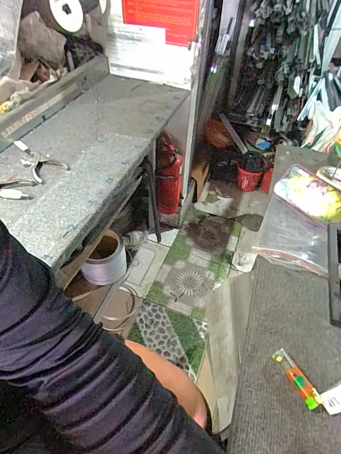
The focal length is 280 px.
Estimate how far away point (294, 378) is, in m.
0.38
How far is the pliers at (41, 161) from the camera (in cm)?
84.5
